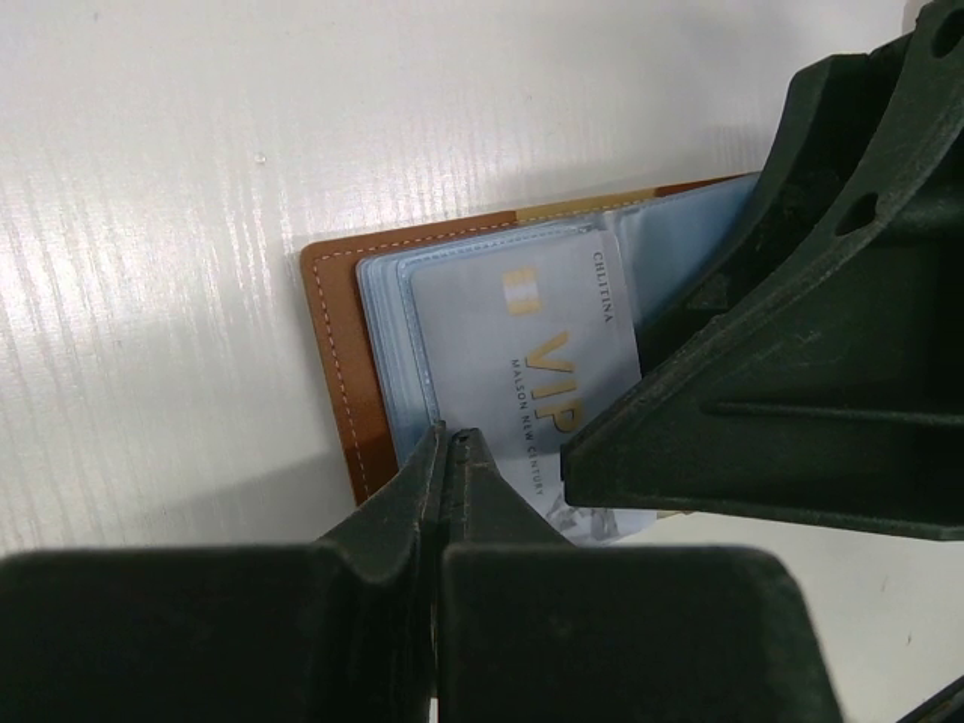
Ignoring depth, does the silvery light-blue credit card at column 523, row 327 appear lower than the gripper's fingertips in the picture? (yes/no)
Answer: no
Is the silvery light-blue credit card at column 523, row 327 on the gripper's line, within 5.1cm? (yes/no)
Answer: yes
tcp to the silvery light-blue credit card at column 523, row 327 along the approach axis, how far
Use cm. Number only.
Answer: 2.1
